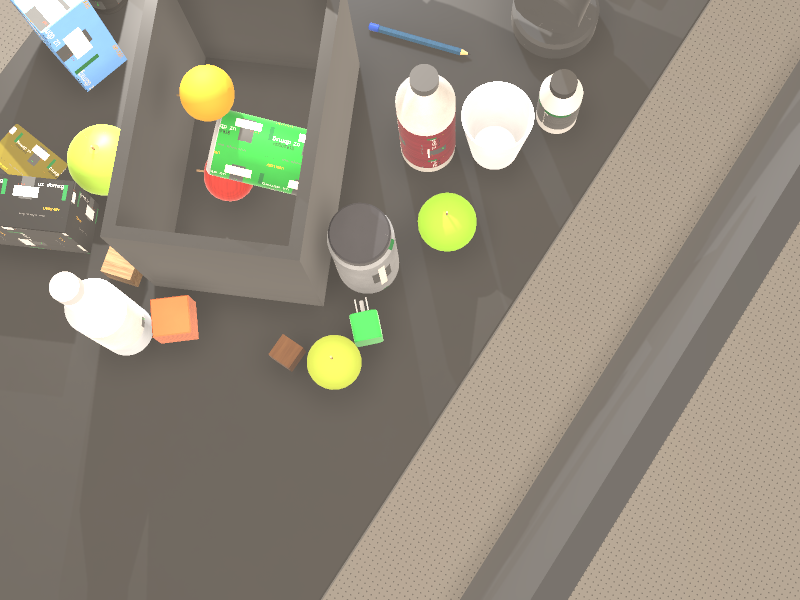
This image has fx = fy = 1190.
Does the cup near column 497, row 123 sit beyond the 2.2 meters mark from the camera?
No.
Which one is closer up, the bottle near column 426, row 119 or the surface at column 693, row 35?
That's the bottle near column 426, row 119.
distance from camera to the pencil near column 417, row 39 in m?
1.42 meters from the camera.
